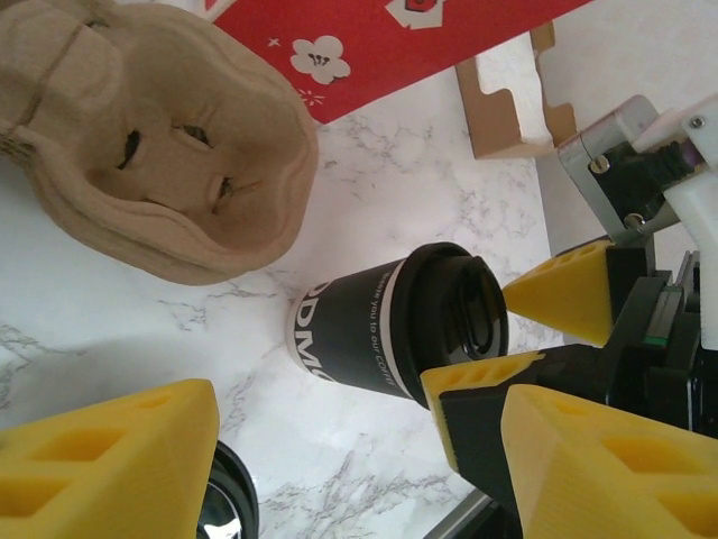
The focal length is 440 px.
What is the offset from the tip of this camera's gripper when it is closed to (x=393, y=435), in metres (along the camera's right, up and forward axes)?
(0.027, -0.103, 0.253)

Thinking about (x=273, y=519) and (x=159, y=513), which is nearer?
(x=159, y=513)

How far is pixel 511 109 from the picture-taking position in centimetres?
45.9

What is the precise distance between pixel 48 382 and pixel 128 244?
0.084m

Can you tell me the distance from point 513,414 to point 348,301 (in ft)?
0.527

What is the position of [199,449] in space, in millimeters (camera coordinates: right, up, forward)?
(-31, -36, 86)

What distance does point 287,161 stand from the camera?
0.211 m

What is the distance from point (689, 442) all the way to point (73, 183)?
17.6cm

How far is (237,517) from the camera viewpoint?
0.560 feet

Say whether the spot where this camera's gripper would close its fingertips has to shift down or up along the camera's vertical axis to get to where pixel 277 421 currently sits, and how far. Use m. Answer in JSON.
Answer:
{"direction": "down", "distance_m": 0.066}

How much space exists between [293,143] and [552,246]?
56.8 cm

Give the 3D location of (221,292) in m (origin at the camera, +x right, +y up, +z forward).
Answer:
(-0.080, -0.015, 0.257)

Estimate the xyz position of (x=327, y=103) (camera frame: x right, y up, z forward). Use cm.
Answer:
(-2.1, 11.2, 30.1)

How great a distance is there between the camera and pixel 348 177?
0.346m

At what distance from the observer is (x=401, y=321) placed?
0.205 m

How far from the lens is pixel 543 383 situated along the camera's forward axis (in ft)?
0.431

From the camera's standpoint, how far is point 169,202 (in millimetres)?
206

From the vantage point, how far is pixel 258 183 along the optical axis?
211mm

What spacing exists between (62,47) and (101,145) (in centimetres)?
3.6

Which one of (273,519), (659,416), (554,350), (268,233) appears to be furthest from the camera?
(273,519)

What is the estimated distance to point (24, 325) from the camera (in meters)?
0.188

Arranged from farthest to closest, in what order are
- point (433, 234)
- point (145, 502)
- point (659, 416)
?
point (433, 234) > point (659, 416) > point (145, 502)

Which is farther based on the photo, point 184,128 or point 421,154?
point 421,154

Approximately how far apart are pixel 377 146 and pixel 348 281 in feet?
0.527

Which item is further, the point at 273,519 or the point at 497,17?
the point at 273,519

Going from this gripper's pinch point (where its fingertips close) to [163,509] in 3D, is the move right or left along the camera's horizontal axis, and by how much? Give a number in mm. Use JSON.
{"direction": "left", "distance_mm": 33}

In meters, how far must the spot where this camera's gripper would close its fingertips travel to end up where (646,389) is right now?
0.088
